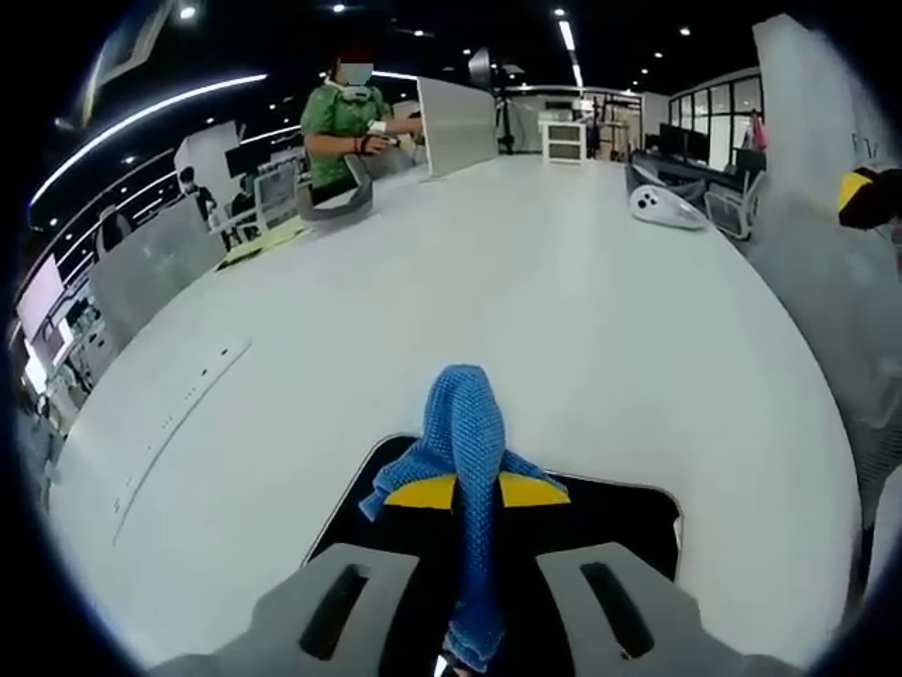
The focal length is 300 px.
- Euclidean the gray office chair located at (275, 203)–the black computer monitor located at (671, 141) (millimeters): 3884
